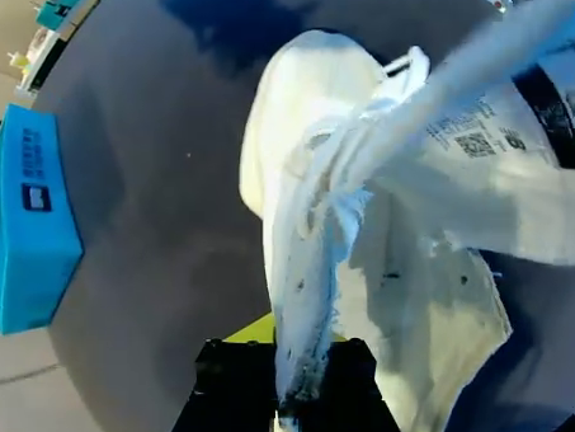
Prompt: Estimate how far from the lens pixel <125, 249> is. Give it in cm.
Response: 29.6 centimetres

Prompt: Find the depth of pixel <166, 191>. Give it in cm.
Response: 27.7 centimetres

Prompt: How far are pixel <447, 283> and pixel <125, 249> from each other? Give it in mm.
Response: 349 millimetres

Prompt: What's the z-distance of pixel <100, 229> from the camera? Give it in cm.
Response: 31.5 centimetres

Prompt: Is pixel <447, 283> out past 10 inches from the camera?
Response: no

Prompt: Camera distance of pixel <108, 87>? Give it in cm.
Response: 34.1 centimetres

